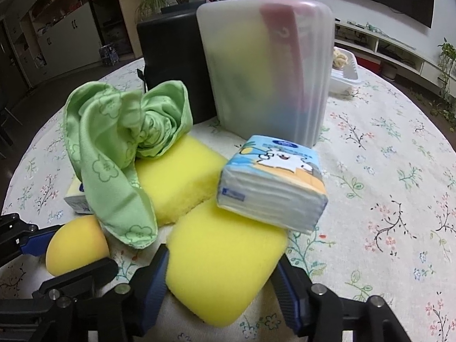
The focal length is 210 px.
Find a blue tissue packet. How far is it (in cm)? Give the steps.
Pixel: (274, 191)
Edge pixels: (224, 165), (327, 197)
Apparent size = sqrt((327 - 224)^2 + (197 - 165)^2) = 108 px
True size: about 5.1 cm
Distance = focal length * true size / apparent size = 210 * 5.1 / 108 = 9.9 cm
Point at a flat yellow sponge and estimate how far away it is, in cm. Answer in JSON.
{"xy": [222, 267], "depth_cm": 9.6}
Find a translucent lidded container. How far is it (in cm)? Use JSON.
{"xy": [267, 71], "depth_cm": 12.6}
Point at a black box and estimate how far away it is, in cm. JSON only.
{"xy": [171, 60], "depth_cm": 15.7}
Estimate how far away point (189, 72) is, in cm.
16.8
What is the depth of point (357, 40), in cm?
120.8
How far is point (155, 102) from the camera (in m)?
0.133
